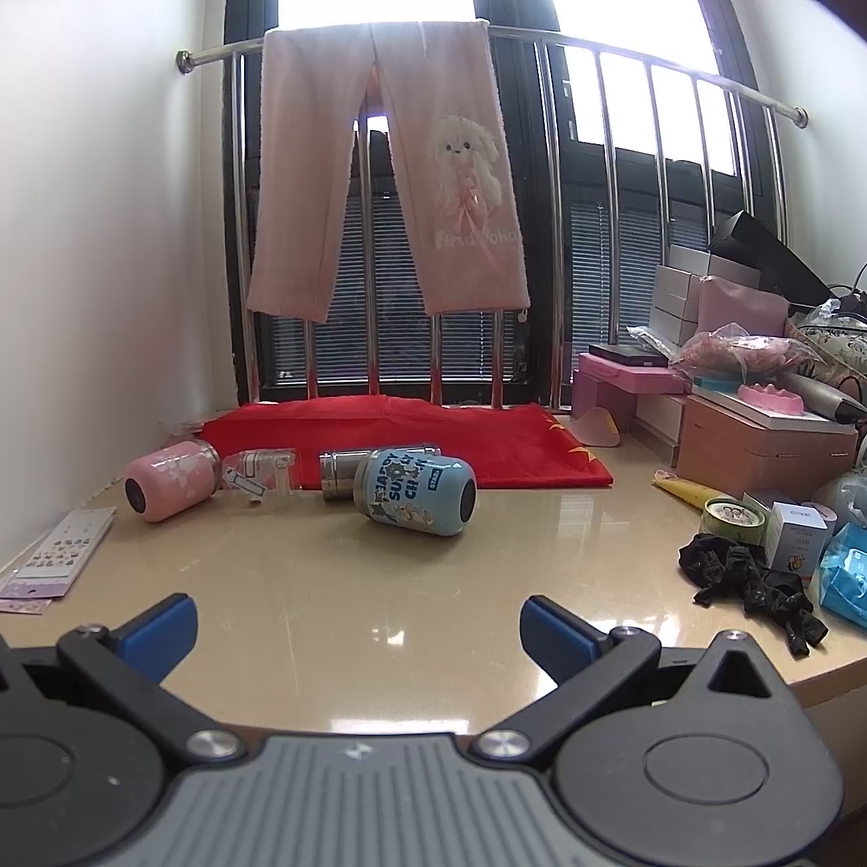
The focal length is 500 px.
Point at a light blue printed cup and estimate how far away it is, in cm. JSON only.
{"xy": [414, 490], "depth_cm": 50.7}
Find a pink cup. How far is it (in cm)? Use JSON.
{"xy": [171, 479], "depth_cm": 57.9}
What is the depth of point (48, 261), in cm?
53.6
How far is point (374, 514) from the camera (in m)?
0.545
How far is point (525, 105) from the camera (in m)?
0.819
